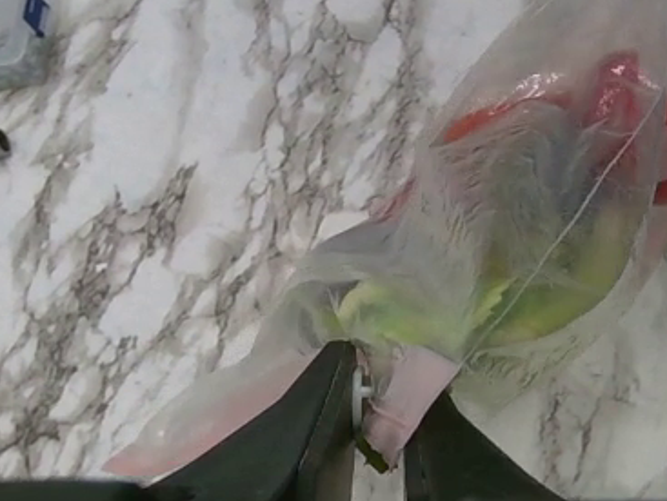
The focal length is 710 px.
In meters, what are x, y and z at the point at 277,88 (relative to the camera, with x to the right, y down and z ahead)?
(-0.038, -0.112, 0.502)

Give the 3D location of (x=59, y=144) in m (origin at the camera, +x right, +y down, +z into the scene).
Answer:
(-0.193, -0.075, 0.527)

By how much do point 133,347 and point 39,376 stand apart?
0.06 meters

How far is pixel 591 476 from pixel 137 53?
1.392 feet

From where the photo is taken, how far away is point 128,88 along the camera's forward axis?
0.53 meters

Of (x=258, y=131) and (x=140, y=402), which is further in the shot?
(x=258, y=131)

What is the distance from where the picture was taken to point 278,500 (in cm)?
7.2

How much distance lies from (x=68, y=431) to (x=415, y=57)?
12.85 inches

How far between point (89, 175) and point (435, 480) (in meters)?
0.47

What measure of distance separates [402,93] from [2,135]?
28.4cm

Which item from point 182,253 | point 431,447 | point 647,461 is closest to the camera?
point 431,447

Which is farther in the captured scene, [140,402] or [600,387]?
[140,402]

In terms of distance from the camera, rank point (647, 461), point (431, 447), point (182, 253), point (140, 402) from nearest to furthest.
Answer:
point (431, 447), point (647, 461), point (140, 402), point (182, 253)

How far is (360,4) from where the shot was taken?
51.3 centimetres

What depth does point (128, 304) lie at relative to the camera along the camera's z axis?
46.6 centimetres

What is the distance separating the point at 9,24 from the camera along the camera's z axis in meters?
0.53

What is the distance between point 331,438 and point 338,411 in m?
0.01

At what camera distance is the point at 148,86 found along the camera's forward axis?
52.8cm

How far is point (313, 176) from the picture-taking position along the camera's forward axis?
1.540ft

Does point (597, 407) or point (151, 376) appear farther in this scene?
point (151, 376)

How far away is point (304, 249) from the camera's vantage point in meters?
0.45

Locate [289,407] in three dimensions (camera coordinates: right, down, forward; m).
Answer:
(-0.006, 0.024, 0.107)

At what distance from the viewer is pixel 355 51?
49.8cm
